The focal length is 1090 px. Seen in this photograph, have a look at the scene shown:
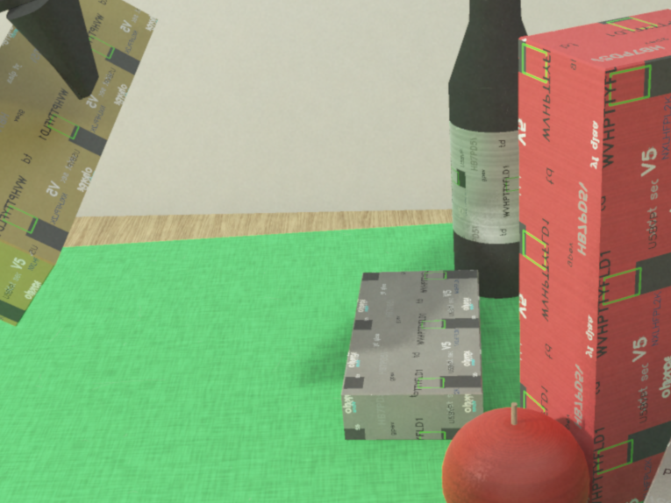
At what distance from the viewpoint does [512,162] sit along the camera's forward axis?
2.209 ft

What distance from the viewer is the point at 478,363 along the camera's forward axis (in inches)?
23.13

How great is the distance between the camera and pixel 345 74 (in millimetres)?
2943

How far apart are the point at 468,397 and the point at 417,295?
0.11 metres

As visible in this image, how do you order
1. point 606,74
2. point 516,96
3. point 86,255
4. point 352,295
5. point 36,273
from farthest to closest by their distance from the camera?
point 86,255 > point 352,295 > point 516,96 > point 36,273 > point 606,74

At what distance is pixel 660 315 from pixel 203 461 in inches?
9.77

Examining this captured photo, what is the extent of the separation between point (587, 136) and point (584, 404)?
0.417ft

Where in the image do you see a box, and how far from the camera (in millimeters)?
(414, 357), 598 millimeters

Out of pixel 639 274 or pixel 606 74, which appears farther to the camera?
pixel 639 274

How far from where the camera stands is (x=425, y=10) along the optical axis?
2.84 m

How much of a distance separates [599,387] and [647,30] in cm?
15.6

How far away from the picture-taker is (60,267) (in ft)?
2.66

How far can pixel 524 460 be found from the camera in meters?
0.47

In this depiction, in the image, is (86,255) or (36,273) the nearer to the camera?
(36,273)

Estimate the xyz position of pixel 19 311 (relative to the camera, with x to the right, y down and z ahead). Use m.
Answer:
(-0.155, 0.030, 0.535)

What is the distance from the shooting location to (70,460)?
0.59 meters

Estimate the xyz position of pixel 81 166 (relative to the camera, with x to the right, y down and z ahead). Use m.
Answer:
(-0.127, -0.042, 0.543)

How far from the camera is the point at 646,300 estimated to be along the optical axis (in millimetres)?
471
